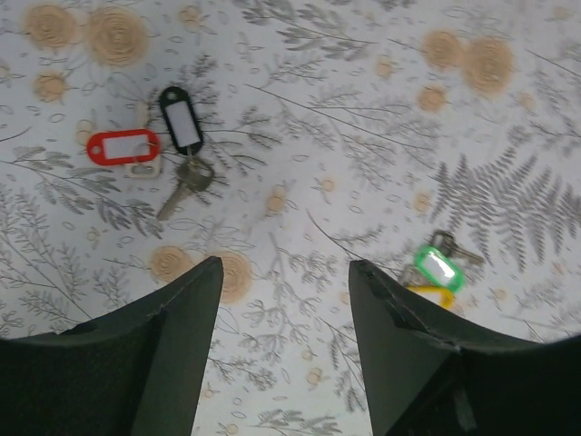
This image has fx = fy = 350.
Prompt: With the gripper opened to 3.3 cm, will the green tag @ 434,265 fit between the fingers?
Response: yep

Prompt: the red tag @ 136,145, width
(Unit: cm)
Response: 2.2

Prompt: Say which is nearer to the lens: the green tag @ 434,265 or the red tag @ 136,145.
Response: red tag

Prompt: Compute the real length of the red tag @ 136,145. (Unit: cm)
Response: 4.9

